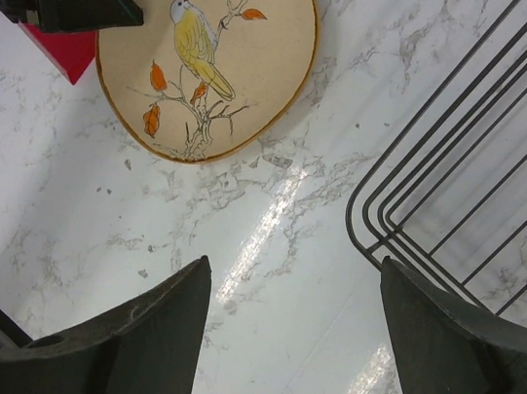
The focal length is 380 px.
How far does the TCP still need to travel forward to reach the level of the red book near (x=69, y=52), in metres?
0.279 metres

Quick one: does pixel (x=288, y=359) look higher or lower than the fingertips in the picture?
Lower

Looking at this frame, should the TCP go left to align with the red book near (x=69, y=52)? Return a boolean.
True

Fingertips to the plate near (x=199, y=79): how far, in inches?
9.5 inches

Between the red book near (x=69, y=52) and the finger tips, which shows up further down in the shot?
The finger tips

